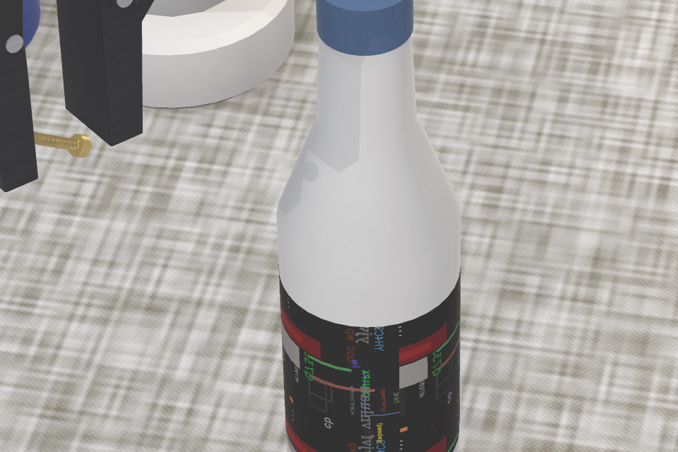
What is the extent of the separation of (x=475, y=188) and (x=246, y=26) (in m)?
0.12

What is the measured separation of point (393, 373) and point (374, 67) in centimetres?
11.7

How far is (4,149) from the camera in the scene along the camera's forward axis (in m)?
0.74

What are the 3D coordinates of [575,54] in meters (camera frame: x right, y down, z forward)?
(0.099, -0.072, 1.298)

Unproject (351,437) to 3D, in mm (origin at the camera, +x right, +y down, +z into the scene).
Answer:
(4, 71, 1038)

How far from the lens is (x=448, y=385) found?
1.04 m

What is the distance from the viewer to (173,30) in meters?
1.26

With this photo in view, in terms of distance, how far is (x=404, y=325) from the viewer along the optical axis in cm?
100.6

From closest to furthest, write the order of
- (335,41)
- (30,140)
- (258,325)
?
1. (30,140)
2. (335,41)
3. (258,325)

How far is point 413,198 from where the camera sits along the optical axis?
985 mm

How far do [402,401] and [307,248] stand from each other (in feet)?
0.23

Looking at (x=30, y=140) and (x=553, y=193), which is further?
(x=553, y=193)

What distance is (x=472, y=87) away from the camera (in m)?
1.28

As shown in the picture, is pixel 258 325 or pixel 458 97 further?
pixel 458 97

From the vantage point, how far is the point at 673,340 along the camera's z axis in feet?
3.82

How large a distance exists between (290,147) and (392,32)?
1.021 ft

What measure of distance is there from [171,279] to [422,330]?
20.7 centimetres

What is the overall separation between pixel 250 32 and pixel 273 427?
200 millimetres

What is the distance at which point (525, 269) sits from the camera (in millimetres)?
1197

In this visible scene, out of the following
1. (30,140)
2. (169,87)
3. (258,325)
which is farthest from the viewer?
(169,87)

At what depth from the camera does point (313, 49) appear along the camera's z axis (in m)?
1.30

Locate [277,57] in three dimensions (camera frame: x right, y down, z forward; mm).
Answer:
(-26, -70, 1284)
